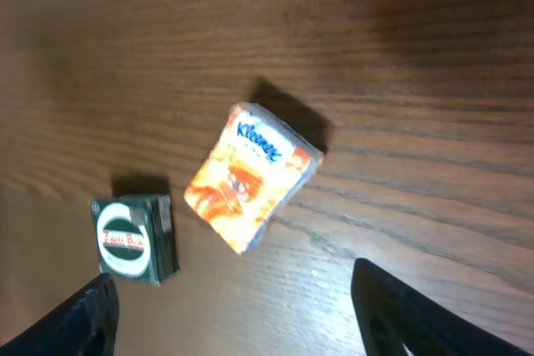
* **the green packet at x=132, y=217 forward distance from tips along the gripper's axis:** 12.9 centimetres
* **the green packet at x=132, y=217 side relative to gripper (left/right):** left
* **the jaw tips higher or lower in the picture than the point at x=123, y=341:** higher
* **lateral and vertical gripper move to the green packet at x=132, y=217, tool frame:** 6.9 centimetres to the left, 5.3 centimetres down
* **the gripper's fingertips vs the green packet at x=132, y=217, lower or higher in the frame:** lower
